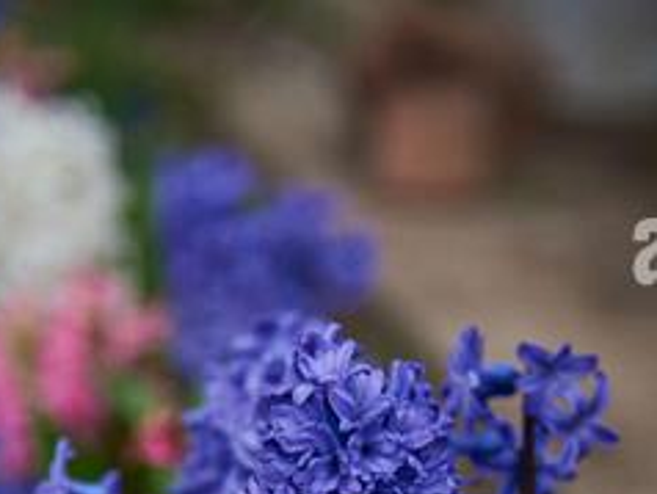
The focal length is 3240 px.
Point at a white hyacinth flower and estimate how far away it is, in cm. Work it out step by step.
Position in the image: (34, 194)
Edges: (23, 291), (45, 100)
Apparent span = sqrt((45 - 23)^2 + (291 - 100)^2) = 192 px
Actual span: about 11.5 cm
Depth = focal length * actual span / apparent span = 3240 * 11.5 / 192 = 194.1 cm
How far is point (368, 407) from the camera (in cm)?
97.4
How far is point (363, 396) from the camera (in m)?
0.976
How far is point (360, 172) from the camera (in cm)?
242.3
